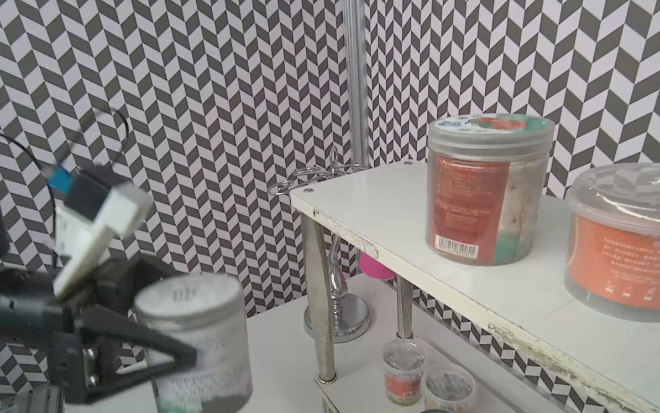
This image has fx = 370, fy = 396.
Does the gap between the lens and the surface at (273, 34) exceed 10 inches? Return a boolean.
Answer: True
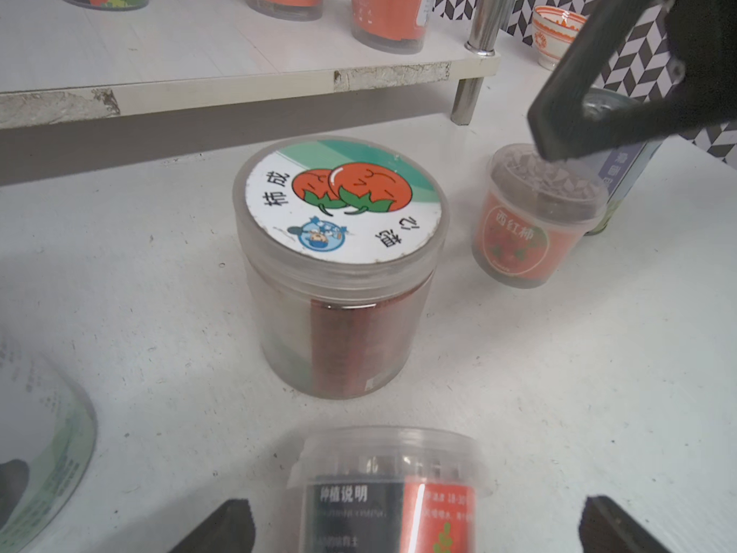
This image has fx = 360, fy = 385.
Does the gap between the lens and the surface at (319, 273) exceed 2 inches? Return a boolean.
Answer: True
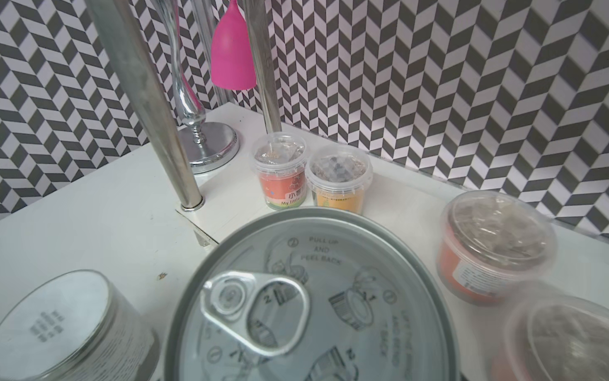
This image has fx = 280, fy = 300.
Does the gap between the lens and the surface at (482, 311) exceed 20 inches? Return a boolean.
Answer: False
